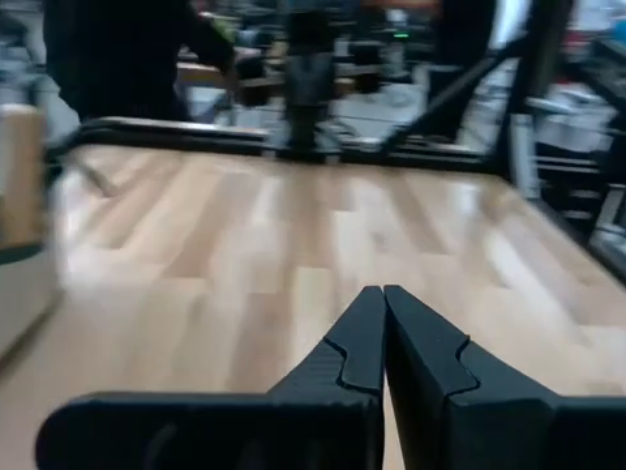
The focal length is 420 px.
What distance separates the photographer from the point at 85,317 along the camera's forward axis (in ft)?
1.11

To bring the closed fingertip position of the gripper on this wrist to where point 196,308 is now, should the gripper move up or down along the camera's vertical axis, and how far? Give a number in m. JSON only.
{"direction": "down", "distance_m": 0.041}

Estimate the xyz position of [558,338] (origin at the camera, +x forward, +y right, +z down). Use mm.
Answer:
(349, 213, 90)

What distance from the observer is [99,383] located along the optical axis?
284mm

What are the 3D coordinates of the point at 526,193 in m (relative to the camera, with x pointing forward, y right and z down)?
(0.642, 0.336, -0.065)

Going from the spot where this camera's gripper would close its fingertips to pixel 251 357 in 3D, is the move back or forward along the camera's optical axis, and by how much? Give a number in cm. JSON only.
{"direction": "forward", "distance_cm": 20.3}

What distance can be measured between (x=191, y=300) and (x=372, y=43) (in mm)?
375

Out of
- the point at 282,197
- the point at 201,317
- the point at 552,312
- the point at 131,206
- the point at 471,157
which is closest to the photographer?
the point at 201,317

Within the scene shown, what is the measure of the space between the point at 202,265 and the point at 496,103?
61.1cm

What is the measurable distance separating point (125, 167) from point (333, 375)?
2.005ft

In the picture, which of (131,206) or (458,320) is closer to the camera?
(458,320)

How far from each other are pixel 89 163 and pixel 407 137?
1.676ft

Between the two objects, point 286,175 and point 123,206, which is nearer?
point 123,206

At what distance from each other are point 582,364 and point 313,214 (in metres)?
0.32

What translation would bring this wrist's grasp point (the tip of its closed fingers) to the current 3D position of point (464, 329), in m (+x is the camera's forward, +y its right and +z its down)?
(0.244, 0.113, 0.061)

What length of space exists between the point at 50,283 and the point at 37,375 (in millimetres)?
78

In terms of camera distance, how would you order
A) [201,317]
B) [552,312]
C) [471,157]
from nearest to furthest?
[201,317]
[552,312]
[471,157]

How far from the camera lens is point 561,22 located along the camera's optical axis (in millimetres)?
659

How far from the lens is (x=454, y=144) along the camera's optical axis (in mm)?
767

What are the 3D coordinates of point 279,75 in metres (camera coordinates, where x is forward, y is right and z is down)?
(0.531, -0.040, -0.199)

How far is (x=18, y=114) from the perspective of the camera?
263 millimetres

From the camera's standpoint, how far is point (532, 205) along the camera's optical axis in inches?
23.77

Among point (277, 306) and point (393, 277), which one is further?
point (393, 277)

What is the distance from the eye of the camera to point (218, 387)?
0.29m

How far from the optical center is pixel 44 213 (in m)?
0.30

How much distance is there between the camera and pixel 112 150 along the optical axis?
662 mm

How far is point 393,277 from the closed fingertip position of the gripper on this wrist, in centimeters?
31.3
